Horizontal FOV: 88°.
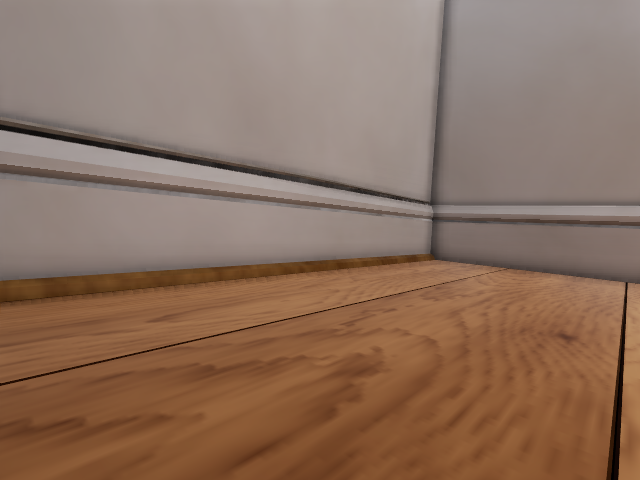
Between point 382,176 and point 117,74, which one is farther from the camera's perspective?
point 382,176

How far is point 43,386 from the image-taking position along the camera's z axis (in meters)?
0.141

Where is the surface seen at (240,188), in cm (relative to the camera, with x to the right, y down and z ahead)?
(-10.2, -6.6, 42.2)

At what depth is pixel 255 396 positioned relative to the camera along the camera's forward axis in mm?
142

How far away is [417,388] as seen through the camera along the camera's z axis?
15.7 centimetres

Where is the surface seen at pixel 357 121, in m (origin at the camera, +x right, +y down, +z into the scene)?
(0.070, -0.223, 0.617)

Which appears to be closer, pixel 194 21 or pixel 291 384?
pixel 291 384

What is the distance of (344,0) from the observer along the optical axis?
567 millimetres

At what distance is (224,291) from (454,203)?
2.168 ft

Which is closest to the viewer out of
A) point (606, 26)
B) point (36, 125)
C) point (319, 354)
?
point (319, 354)

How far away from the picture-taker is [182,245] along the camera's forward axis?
374 mm

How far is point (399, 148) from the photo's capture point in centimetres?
73.2

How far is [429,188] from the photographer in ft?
2.799

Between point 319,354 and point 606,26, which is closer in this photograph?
point 319,354

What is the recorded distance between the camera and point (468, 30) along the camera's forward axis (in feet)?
2.614

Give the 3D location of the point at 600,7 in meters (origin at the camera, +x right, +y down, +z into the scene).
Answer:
(0.538, -0.446, 0.629)

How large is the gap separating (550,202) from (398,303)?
0.551 meters

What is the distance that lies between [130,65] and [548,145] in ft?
2.484

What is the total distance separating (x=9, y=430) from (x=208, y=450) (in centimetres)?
7.0

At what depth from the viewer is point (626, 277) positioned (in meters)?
0.590

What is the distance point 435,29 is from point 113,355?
95.1 cm

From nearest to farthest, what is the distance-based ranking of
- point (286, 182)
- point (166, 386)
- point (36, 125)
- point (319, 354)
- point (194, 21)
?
1. point (166, 386)
2. point (319, 354)
3. point (36, 125)
4. point (194, 21)
5. point (286, 182)

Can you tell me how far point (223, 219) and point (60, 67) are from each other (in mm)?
207
